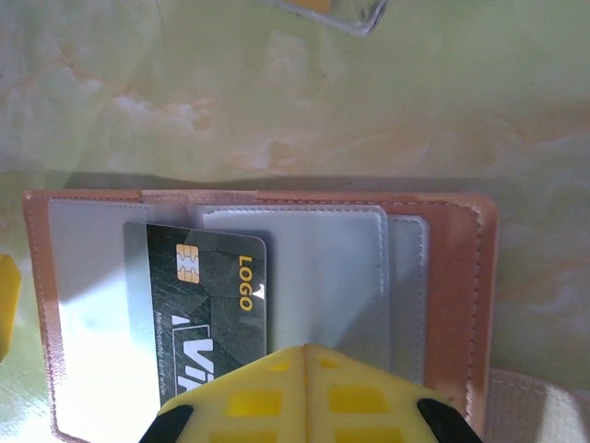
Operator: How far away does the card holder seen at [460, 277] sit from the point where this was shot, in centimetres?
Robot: It's roughly 8.4 centimetres from the lens.
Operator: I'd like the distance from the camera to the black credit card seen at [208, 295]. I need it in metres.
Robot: It's about 0.111 metres away.
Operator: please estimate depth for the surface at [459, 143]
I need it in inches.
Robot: Depth: 3.2 inches.
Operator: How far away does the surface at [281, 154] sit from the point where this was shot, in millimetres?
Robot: Looks like 101 millimetres.
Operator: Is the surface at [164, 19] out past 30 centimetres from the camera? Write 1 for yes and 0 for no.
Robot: 0
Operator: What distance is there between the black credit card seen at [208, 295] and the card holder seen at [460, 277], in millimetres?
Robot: 72 millimetres or so.
